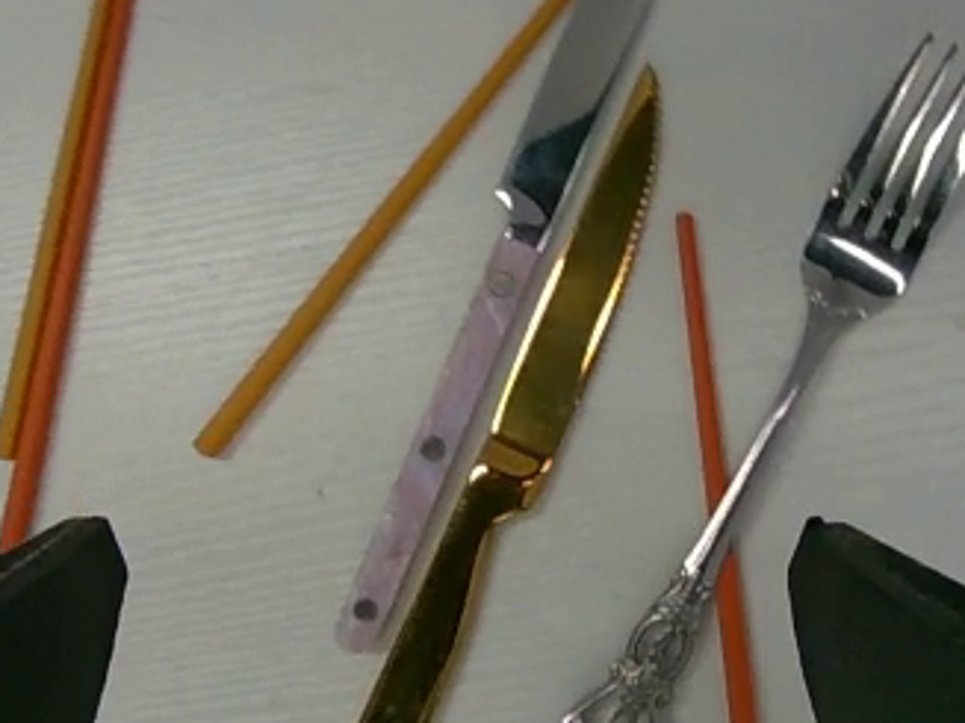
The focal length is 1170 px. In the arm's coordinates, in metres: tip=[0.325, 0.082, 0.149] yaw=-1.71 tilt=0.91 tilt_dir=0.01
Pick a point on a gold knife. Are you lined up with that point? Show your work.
Gold knife: at (520, 420)
Spot straight below the gripper: (571, 487)
Error right in the picture ~ -0.012 m
Error up in the picture ~ 0.016 m
Picture right, in the arm's axes = (cos(yaw), sin(yaw)) = (cos(-1.71), sin(-1.71)) = (-0.139, -0.990)
Picture up, in the arm's axes = (-sin(yaw), cos(yaw)) = (0.990, -0.139)
Move = error right * picture right + error up * picture up = -0.012 * (-0.139, -0.990) + 0.016 * (0.990, -0.139) = (0.018, 0.010) m
New position = tip + move = (0.325, 0.082) + (0.018, 0.010) = (0.343, 0.092) m
Distance to move = sqrt(0.018**2 + 0.010**2) = 0.021 m
Lined up (within 0.02 m)? 0.021 >= 0.02, so no
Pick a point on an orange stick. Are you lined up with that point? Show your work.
Orange stick: at (730, 582)
Spot straight below the gripper: (571, 487)
Error right in the picture ~ 0.039 m
Error up in the picture ~ -0.024 m
Picture right, in the arm's axes = (cos(yaw), sin(yaw)) = (cos(-1.71), sin(-1.71)) = (-0.139, -0.990)
Picture up, in the arm's axes = (-sin(yaw), cos(yaw)) = (0.990, -0.139)
Move = error right * picture right + error up * picture up = 0.039 * (-0.139, -0.990) + (-0.024) * (0.990, -0.139) = (-0.029, -0.035) m
New position = tip + move = (0.325, 0.082) + (-0.029, -0.035) = (0.296, 0.047) m
Distance to move = sqrt((-0.029)**2 + (-0.035)**2) = 0.045 m
Lined up (within 0.02 m)? 0.045 >= 0.02, so no
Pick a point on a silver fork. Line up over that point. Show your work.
Silver fork: at (813, 329)
Spot straight below the gripper: (571, 487)
Error right in the picture ~ 0.060 m
Error up in the picture ~ 0.039 m
Picture right, in the arm's axes = (cos(yaw), sin(yaw)) = (cos(-1.71), sin(-1.71)) = (-0.139, -0.990)
Picture up, in the arm's axes = (-sin(yaw), cos(yaw)) = (0.990, -0.139)
Move = error right * picture right + error up * picture up = 0.060 * (-0.139, -0.990) + 0.039 * (0.990, -0.139) = (0.030, -0.065) m
New position = tip + move = (0.325, 0.082) + (0.030, -0.065) = (0.355, 0.017) m
Distance to move = sqrt(0.030**2 + (-0.065)**2) = 0.072 m
Lined up to begin with (within 0.02 m)? 0.072 >= 0.02, so no
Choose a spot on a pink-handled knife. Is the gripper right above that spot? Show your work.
Pink-handled knife: at (547, 187)
Spot straight below the gripper: (571, 487)
Error right in the picture ~ -0.005 m
Error up in the picture ~ 0.076 m
Picture right, in the arm's axes = (cos(yaw), sin(yaw)) = (cos(-1.71), sin(-1.71)) = (-0.139, -0.990)
Picture up, in the arm's axes = (-sin(yaw), cos(yaw)) = (0.990, -0.139)
Move = error right * picture right + error up * picture up = -0.005 * (-0.139, -0.990) + 0.076 * (0.990, -0.139) = (0.076, -0.006) m
New position = tip + move = (0.325, 0.082) + (0.076, -0.006) = (0.401, 0.076) m
Distance to move = sqrt(0.076**2 + (-0.006)**2) = 0.076 m
Lined up (within 0.02 m)? 0.076 >= 0.02, so no
